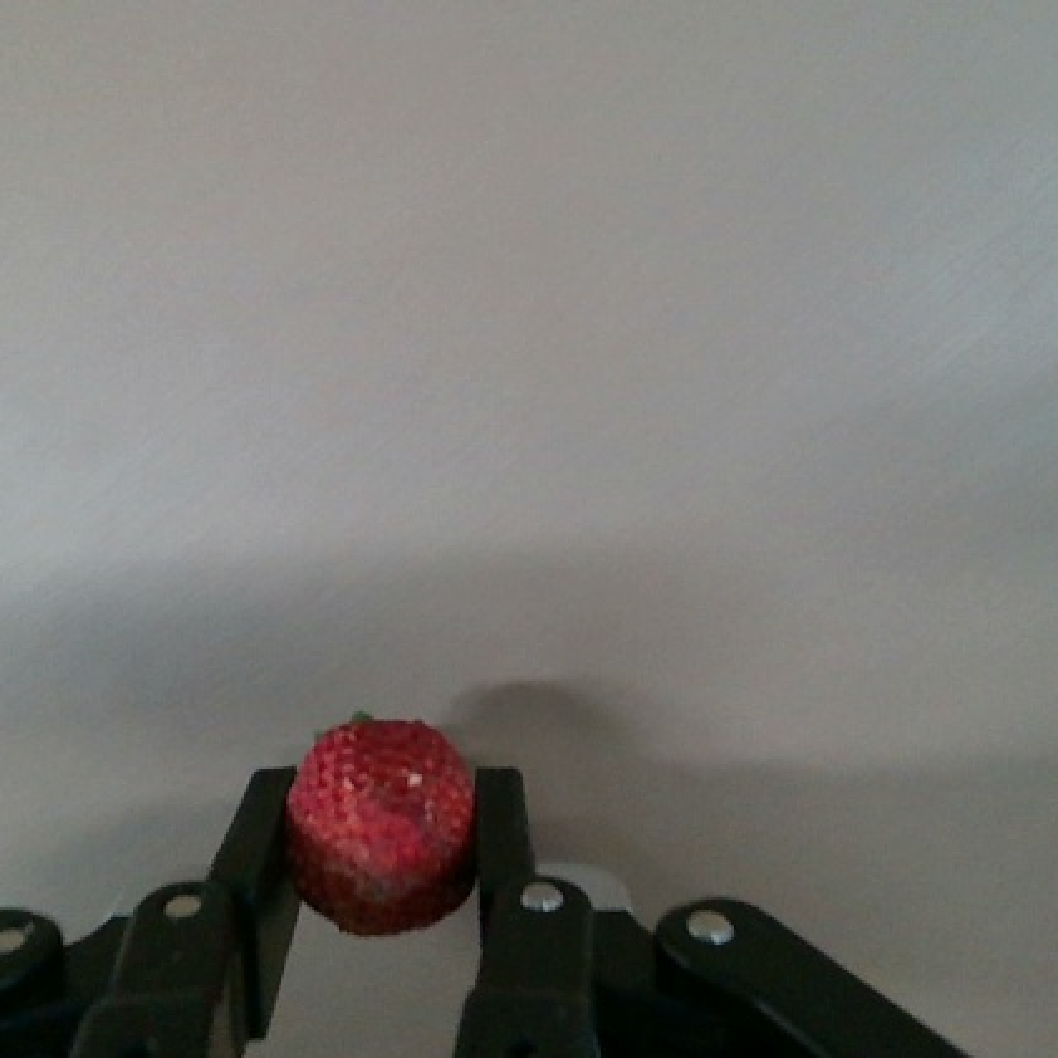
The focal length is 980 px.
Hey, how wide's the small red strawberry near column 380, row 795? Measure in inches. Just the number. 1.1
